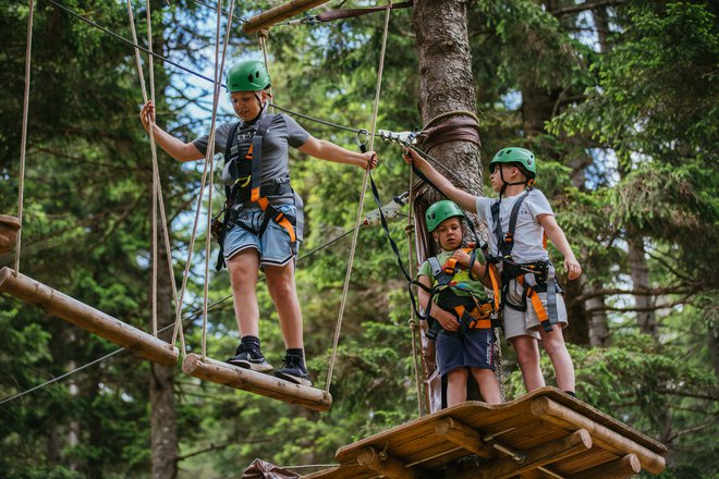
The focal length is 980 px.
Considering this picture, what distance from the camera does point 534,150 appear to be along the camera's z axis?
11781 mm

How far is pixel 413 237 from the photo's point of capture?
9.92 meters

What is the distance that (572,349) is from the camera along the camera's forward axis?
9.84 meters

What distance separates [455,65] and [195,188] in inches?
324

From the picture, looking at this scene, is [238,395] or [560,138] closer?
[560,138]

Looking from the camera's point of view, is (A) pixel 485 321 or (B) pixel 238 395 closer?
(A) pixel 485 321

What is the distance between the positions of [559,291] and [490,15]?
7.05 meters

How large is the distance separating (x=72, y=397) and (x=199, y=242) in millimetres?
3212

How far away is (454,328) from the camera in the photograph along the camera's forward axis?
554 centimetres

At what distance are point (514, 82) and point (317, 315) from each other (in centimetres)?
635

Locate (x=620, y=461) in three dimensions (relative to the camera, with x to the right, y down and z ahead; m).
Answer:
(1.43, 1.21, 5.36)

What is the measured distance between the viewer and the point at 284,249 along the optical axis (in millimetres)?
5465

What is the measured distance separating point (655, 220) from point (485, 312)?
5485 millimetres

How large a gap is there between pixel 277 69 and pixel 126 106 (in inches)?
260

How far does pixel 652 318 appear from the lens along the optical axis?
15.3 metres

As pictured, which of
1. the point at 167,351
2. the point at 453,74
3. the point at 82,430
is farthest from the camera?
the point at 82,430

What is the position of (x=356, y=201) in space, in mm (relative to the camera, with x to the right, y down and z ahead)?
(-37, -510, 13273)

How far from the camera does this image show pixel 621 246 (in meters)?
12.4

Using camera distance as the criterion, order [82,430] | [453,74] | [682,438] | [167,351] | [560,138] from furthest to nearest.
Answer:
[82,430] > [682,438] > [560,138] > [453,74] > [167,351]

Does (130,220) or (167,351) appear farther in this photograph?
(130,220)

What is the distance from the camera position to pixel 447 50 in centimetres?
663

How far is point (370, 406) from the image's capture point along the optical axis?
41.6 ft

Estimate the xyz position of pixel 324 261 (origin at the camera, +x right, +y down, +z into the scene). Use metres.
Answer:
(-0.47, 0.30, 13.11)
